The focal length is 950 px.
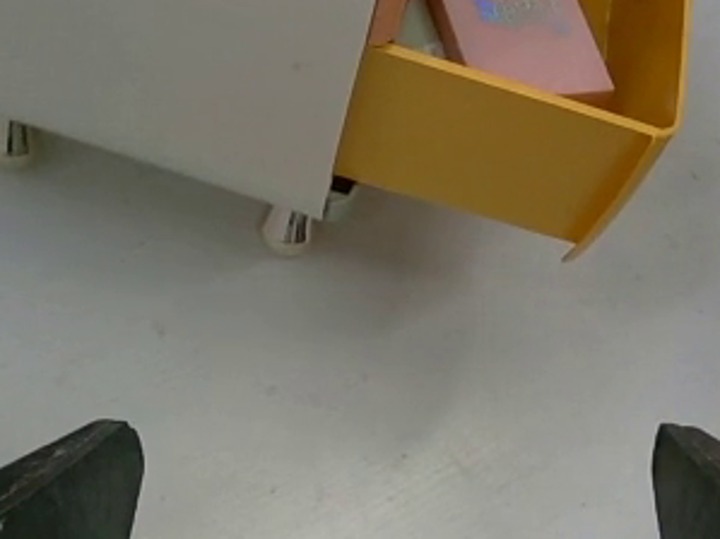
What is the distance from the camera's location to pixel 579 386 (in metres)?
0.428

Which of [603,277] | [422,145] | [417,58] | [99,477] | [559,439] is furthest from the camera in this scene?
[603,277]

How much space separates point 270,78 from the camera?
285 millimetres

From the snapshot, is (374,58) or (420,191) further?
(420,191)

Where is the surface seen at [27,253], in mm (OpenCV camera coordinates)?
(-139, -6, 410)

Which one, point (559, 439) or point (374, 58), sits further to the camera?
point (559, 439)

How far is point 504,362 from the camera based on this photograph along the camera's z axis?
42.7 centimetres

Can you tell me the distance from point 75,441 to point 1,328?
280mm

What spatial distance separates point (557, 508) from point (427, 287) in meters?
0.116

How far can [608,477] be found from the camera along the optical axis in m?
0.410

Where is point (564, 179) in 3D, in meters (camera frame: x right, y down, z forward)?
(0.066, -0.029, 0.301)

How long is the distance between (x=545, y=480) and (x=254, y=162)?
0.192 m

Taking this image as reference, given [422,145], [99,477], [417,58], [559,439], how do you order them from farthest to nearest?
[559,439], [422,145], [417,58], [99,477]

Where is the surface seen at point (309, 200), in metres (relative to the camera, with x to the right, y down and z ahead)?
(-0.017, -0.023, 0.329)

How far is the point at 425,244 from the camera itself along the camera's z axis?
449mm

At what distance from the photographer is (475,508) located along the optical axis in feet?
1.286

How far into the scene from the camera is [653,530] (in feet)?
1.316

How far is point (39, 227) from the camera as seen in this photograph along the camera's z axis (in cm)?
41.7

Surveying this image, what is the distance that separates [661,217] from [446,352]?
14.5cm

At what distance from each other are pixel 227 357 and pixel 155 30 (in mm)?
163

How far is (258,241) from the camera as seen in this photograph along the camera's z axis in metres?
0.433

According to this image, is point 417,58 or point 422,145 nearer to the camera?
point 417,58

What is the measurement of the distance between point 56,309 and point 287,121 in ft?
0.522
